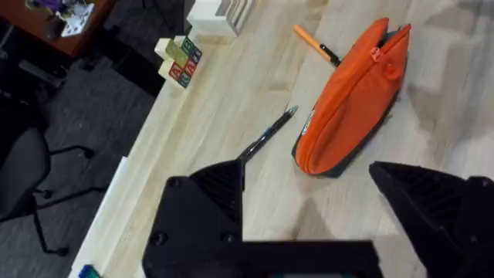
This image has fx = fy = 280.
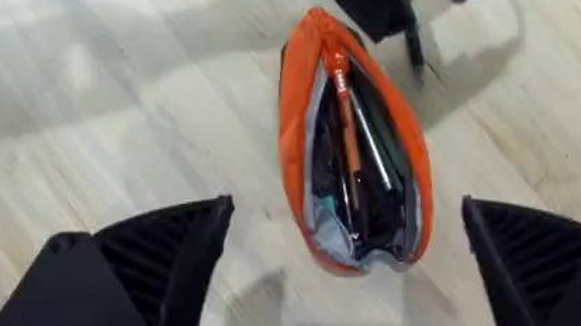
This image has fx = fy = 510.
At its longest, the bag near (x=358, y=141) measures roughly 20.2 cm.
